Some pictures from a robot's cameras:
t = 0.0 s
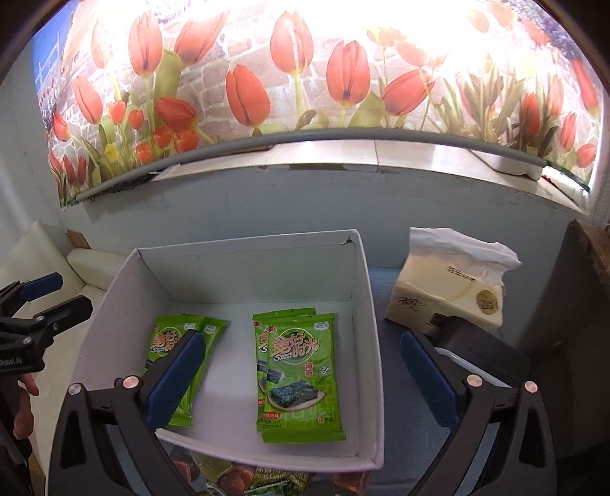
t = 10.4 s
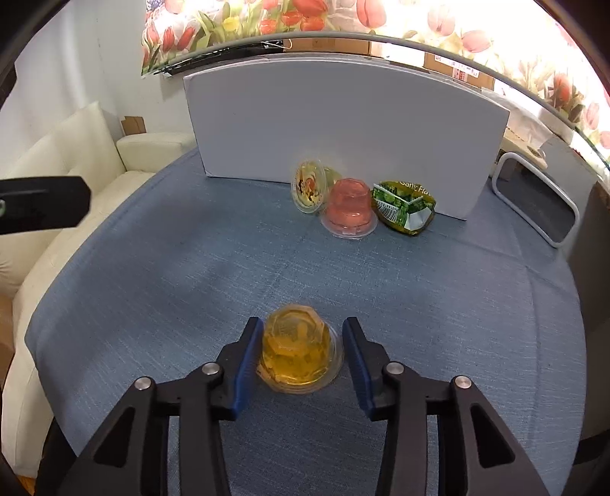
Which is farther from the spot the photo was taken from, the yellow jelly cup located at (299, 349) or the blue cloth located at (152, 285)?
The blue cloth.
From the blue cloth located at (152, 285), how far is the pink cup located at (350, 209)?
6.3 inches.
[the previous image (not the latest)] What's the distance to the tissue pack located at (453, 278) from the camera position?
8.4 inches.
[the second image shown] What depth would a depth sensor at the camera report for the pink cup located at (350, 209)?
6.6 inches.
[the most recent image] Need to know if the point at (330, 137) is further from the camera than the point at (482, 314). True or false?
True.
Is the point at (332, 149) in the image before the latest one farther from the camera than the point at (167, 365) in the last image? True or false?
True.
